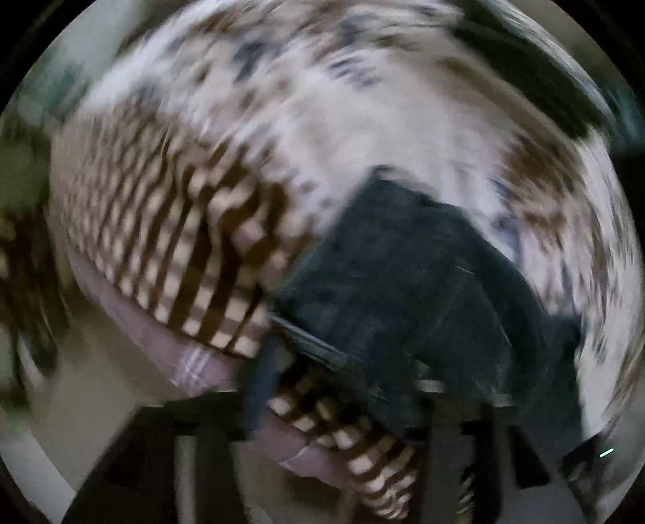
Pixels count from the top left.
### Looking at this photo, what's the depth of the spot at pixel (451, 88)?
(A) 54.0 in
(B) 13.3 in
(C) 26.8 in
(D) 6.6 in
(B) 13.3 in

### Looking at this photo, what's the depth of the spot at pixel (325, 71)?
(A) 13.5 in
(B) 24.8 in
(A) 13.5 in

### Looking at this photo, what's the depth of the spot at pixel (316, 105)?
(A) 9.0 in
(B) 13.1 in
(B) 13.1 in

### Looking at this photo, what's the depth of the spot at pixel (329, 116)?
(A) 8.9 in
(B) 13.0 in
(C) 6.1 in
(B) 13.0 in

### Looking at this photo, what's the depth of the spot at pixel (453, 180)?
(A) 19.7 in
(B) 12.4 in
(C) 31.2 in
(B) 12.4 in

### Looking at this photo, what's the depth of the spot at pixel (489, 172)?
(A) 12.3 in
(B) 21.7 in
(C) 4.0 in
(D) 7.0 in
(A) 12.3 in

